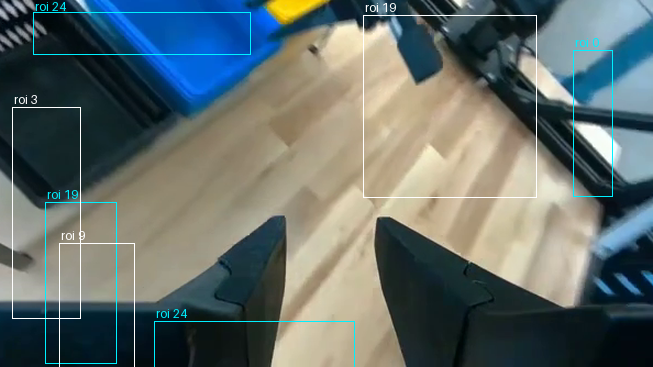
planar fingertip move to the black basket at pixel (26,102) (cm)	left 25.5, then up 0.8
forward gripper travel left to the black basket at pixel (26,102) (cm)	21.4
